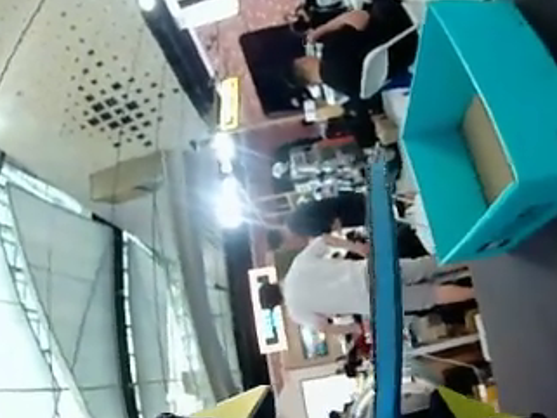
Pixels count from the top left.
What distance separates the spot at pixel (x=167, y=326) from the camera? Give it in m. Roughly is fine. Number only.

6.2

Is the spot at pixel (x=203, y=18) less than 12 meters from the camera?

Yes

Is the spot at pixel (x=325, y=399) at a shallower depth than the spot at pixel (x=75, y=342)?

No

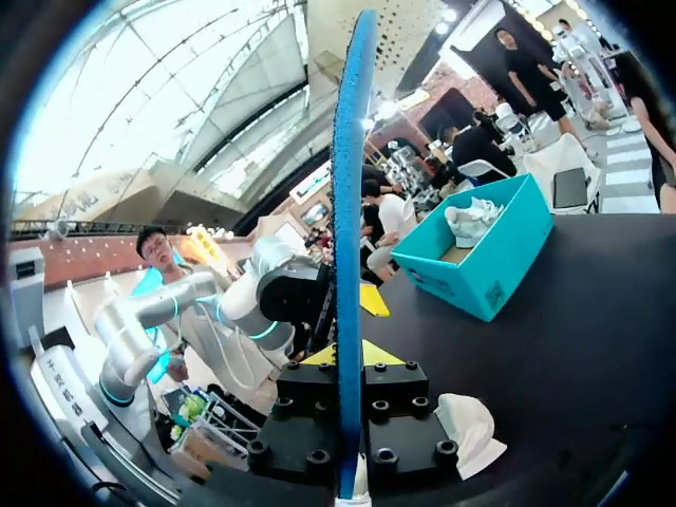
What distance separates the spot at pixel (x=275, y=207) from the camera? Give it in m. Roughly is fine. Number only.

7.0

Is the spot at pixel (x=503, y=177) less than 0.6 meters from the camera?

No

Is the spot at pixel (x=287, y=298) at a shallower depth than the spot at pixel (x=486, y=219)?

Yes

